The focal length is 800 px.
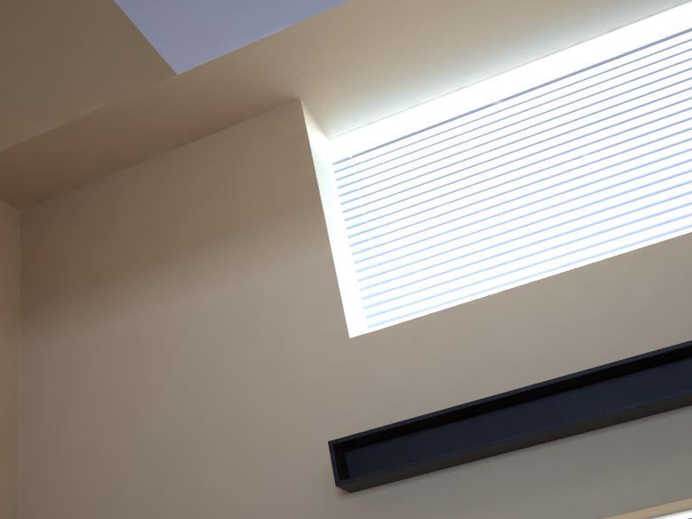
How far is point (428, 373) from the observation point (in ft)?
12.9

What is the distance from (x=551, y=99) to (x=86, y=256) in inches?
117

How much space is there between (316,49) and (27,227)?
2298mm

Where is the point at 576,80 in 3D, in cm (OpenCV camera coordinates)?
(133, -103, 473)

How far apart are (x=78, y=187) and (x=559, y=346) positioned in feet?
10.7

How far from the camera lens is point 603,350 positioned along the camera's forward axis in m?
3.69

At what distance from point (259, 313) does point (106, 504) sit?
132 centimetres

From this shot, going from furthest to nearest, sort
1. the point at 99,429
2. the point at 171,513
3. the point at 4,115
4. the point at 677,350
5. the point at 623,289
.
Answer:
the point at 99,429 > the point at 171,513 > the point at 623,289 > the point at 677,350 > the point at 4,115

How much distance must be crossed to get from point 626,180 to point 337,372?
1.86 metres

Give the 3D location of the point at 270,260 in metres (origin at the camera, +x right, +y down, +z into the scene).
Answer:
(-0.43, 0.01, 4.51)

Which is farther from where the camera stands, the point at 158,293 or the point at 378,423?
the point at 158,293

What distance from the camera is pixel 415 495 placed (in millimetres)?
3705

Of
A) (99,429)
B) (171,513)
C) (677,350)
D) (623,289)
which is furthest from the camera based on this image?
(99,429)

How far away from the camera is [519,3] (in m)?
4.58

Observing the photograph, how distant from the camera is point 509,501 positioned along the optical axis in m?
3.56

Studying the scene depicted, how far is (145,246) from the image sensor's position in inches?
191

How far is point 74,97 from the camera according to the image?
2.96 m

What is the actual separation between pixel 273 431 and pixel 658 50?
301cm

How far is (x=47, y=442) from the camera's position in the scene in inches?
178

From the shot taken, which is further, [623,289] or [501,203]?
[501,203]

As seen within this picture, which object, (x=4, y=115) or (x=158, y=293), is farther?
(x=158, y=293)

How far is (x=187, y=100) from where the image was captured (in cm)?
474

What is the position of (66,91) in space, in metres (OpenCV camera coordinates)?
(-1.03, -0.62, 2.92)
